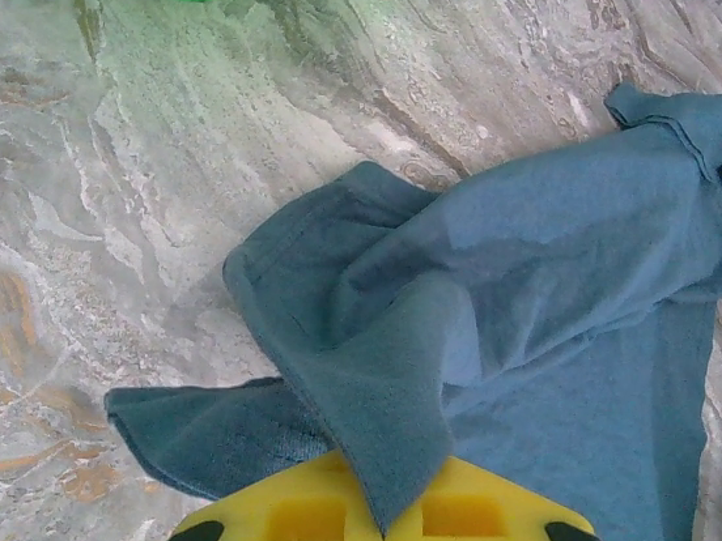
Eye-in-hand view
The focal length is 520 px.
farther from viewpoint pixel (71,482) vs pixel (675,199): Pixel (675,199)
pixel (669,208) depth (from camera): 416 mm
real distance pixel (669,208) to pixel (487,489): 427 mm
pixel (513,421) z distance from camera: 349 mm
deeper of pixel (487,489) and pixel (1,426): Pixel (1,426)
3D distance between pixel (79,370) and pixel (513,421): 267 mm
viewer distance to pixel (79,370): 250 mm
